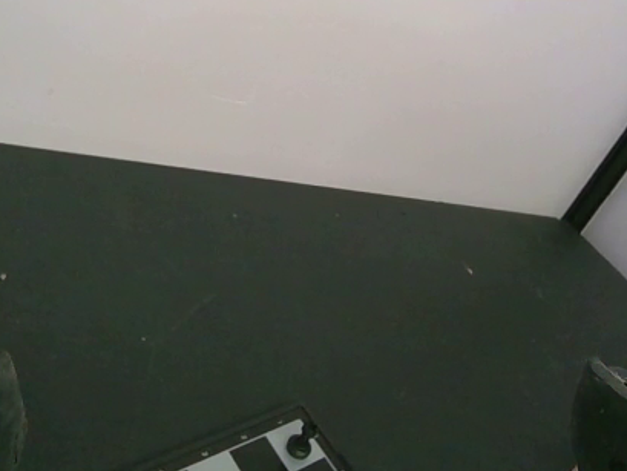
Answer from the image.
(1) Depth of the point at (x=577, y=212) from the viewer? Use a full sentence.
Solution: As far as I can tell, the point at (x=577, y=212) is 100.6 cm from the camera.
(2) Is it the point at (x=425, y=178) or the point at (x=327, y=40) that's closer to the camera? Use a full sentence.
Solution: Checking the point at (x=425, y=178) against the point at (x=327, y=40), the one with less depth is the point at (x=327, y=40).
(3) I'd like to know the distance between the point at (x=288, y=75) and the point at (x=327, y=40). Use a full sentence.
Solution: The point at (x=288, y=75) and the point at (x=327, y=40) are 5.9 cm apart.
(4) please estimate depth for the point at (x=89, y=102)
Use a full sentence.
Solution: The point at (x=89, y=102) has a depth from the camera of 61.9 cm.
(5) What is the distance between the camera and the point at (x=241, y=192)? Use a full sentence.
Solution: From the lens, the point at (x=241, y=192) is about 69.1 cm away.
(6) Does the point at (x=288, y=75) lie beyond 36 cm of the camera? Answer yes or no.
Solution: Yes
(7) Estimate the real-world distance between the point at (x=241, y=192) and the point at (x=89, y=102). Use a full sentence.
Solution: The actual distance between the point at (x=241, y=192) and the point at (x=89, y=102) is close to 19.2 cm.
